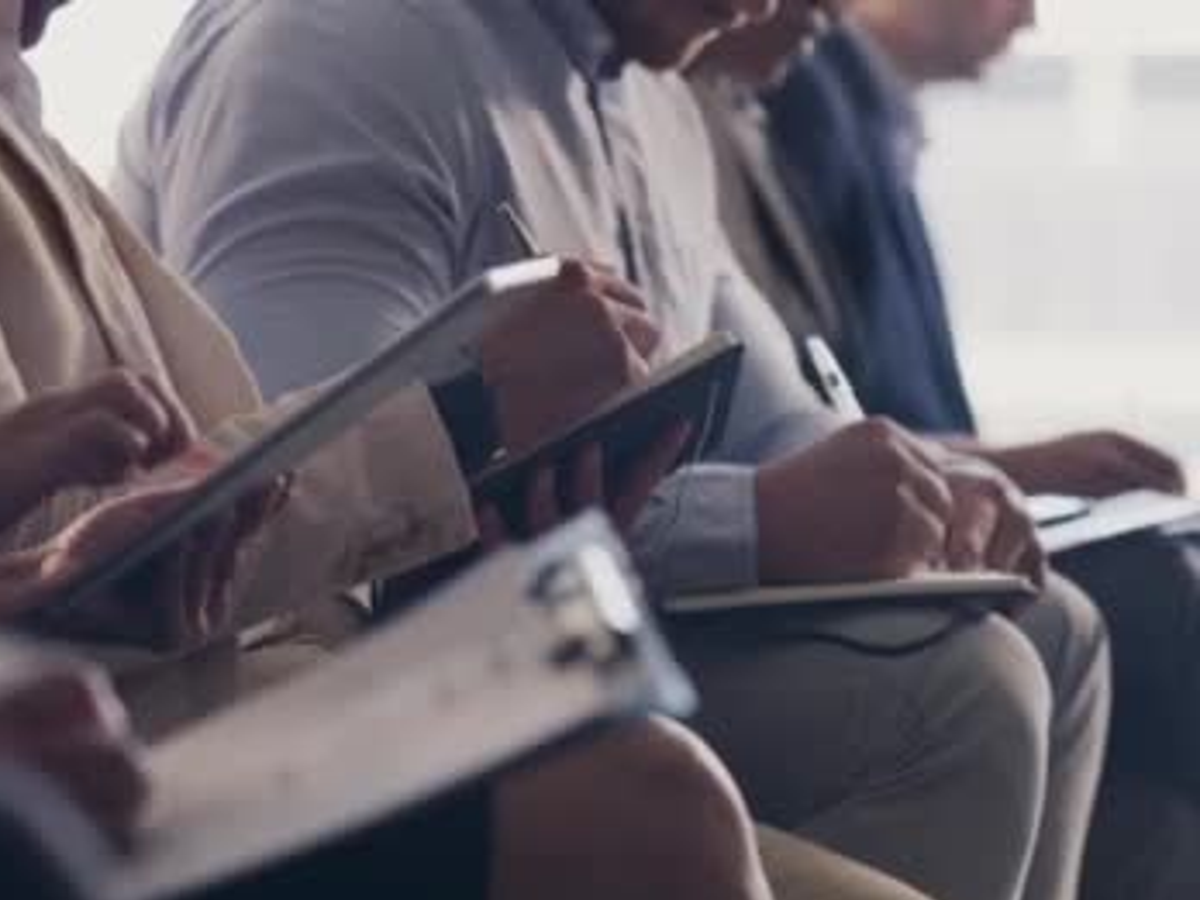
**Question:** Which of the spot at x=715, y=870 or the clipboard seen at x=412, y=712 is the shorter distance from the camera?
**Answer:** The clipboard seen at x=412, y=712.

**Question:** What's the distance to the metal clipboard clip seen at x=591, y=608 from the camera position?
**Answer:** 2.19 m.

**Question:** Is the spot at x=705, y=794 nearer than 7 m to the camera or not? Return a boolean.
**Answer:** True

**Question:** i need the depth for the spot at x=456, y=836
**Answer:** 3.03 m.

